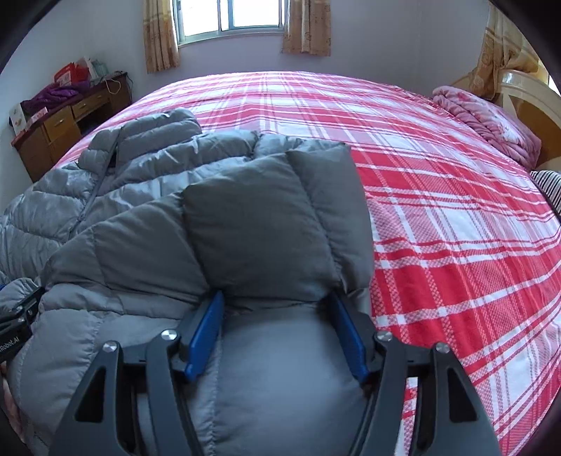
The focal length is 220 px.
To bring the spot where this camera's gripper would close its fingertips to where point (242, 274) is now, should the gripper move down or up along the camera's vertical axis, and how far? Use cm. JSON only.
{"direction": "up", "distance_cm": 2.0}

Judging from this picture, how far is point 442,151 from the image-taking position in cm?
26.4

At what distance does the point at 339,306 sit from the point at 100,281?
13.2 centimetres

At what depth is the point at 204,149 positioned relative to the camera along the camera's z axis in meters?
0.175

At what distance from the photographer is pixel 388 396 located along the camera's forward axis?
0.042m

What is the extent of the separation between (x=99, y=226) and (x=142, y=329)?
76 millimetres

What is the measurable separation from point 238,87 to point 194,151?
0.496m

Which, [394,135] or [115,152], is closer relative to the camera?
[115,152]

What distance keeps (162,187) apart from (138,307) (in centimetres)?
9.5

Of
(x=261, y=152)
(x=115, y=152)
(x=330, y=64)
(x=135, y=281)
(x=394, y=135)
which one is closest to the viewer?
(x=135, y=281)

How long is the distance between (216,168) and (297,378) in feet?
0.485

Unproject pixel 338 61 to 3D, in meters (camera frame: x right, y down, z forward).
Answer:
(0.544, -1.489, 1.278)

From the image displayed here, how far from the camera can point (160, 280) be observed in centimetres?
9.9

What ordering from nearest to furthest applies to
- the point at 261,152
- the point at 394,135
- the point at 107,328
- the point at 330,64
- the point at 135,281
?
the point at 107,328
the point at 135,281
the point at 261,152
the point at 394,135
the point at 330,64

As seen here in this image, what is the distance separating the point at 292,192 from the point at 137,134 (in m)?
0.222

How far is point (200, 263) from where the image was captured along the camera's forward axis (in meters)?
0.104

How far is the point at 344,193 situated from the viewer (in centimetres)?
10.7

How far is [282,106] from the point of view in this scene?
34.1cm

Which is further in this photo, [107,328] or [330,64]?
[330,64]

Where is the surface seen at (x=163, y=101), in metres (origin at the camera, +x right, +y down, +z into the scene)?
(-0.336, -0.424, 0.495)

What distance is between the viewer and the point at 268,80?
1.937ft

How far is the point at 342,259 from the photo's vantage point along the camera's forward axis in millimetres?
99

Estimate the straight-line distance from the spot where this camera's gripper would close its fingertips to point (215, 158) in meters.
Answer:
0.127

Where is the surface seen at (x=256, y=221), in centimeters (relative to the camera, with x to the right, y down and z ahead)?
(-0.8, -0.9, 10.0)

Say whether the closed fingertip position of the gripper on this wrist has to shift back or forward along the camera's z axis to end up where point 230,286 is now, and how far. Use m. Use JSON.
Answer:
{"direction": "back", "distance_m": 0.028}

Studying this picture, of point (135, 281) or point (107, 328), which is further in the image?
point (135, 281)

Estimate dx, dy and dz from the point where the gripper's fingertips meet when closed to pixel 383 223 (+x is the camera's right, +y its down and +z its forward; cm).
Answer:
(8.7, -4.9, 2.6)
